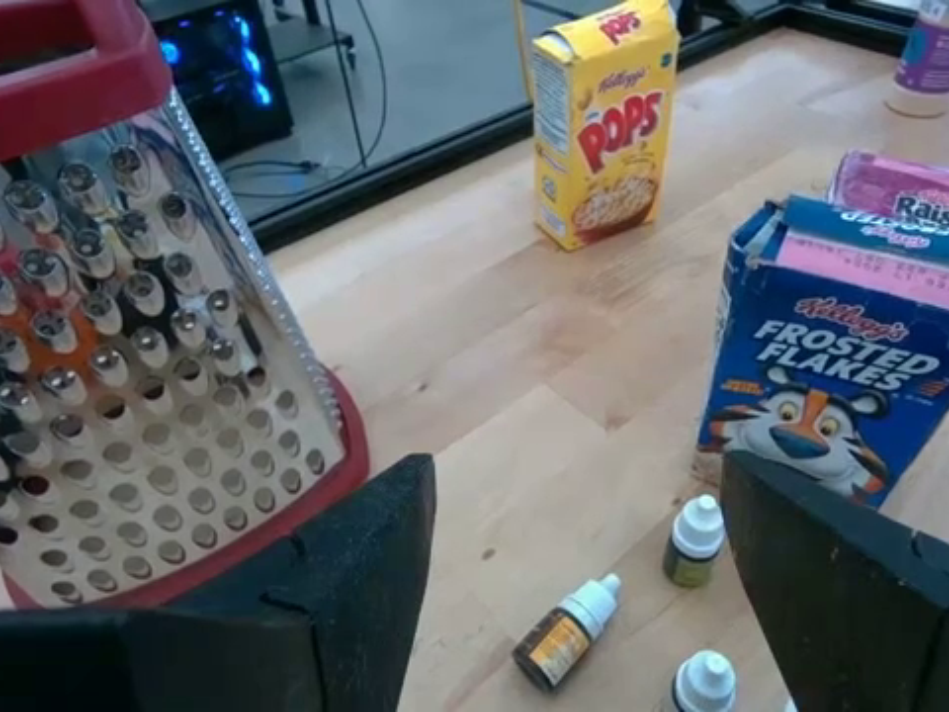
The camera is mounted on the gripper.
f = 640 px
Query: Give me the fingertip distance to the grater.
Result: About 17.0 centimeters
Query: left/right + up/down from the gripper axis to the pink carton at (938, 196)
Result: Right by 13.5 centimeters / up by 3.5 centimeters
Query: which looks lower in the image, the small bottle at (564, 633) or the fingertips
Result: The small bottle at (564, 633)
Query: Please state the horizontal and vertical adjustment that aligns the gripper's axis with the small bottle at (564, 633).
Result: Right by 0.7 centimeters / down by 10.9 centimeters
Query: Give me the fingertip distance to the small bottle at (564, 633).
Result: About 13.6 centimeters
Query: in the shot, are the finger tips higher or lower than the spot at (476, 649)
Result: Higher
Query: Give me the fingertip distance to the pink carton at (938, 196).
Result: About 19.0 centimeters
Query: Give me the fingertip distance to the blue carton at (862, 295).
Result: About 12.7 centimeters
